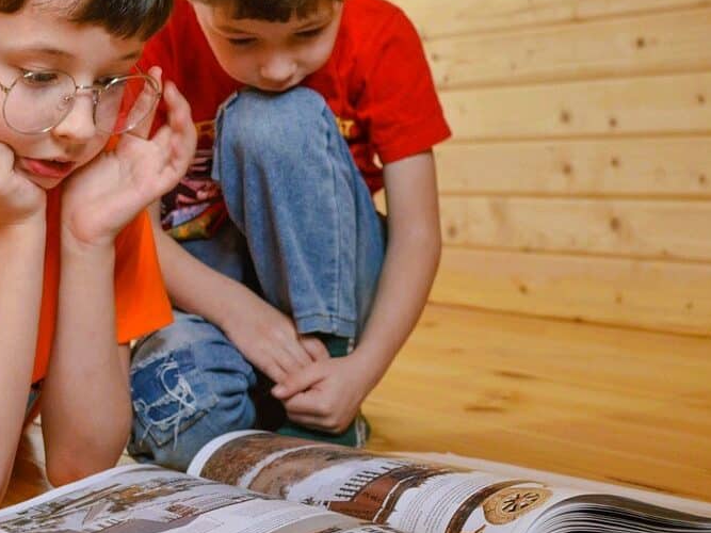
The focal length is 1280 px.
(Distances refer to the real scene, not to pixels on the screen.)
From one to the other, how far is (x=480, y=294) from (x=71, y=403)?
189 centimetres

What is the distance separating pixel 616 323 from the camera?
2691mm

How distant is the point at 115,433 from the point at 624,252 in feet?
5.45

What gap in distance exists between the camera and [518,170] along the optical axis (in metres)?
2.88

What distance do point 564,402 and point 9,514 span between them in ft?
3.24

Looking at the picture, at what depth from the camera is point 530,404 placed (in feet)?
6.01

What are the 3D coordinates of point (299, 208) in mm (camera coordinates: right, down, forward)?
(-63, -65, 1433)

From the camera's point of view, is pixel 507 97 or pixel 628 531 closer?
pixel 628 531

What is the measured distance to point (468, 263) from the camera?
303 cm

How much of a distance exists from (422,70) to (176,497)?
668 mm

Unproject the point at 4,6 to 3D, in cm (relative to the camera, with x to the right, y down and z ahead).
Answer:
(-29, -21, 104)

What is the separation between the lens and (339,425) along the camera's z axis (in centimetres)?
143

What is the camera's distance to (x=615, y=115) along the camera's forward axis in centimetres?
265

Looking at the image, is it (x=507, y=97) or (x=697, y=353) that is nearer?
(x=697, y=353)

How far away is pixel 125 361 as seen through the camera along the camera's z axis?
1.26 metres

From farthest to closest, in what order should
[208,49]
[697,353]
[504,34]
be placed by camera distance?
[504,34], [697,353], [208,49]

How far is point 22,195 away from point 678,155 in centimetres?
175

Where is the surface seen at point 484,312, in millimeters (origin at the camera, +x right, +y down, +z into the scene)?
(290, 105, 2936)

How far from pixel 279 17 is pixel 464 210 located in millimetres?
1762

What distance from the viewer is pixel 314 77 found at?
4.94 feet

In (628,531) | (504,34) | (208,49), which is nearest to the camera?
(628,531)

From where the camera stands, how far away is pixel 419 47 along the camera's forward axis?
1.55 metres

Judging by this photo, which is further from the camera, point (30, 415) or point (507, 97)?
point (507, 97)
